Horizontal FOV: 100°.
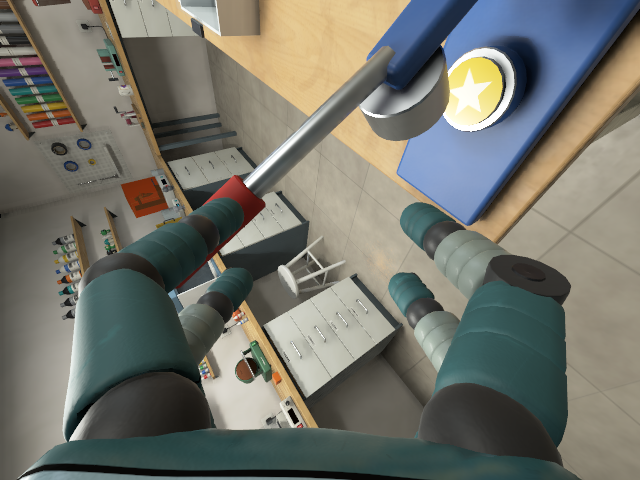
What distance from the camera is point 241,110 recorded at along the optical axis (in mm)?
2731

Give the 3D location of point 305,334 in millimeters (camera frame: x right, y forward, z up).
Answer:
(-92, 1711, -599)

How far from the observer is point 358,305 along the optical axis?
189.2cm

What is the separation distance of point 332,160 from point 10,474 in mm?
2666

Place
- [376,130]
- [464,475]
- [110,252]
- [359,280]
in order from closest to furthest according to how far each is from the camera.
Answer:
1. [464,475]
2. [376,130]
3. [359,280]
4. [110,252]

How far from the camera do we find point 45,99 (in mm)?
2353

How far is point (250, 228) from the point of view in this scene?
2.259 metres

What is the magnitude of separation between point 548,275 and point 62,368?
2816mm

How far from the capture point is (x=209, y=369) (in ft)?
6.508

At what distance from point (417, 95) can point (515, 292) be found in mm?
154

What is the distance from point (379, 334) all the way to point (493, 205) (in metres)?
1.595

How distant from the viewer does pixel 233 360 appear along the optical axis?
209.9cm

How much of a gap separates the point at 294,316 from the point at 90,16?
2.987 metres

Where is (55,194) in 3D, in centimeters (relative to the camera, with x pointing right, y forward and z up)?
(-288.0, 293.8, 49.5)

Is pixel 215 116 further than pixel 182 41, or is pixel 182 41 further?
pixel 215 116

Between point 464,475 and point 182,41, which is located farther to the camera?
point 182,41

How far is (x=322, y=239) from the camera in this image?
7.706 feet

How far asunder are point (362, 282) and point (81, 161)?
317.9cm

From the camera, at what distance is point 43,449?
164.1 centimetres

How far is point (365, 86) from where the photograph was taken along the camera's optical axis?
6.56 inches

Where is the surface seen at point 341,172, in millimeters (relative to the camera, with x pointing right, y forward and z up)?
(142, 1779, 445)

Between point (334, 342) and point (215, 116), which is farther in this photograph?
point (215, 116)

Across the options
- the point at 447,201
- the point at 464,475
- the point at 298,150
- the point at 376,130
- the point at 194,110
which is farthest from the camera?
the point at 194,110
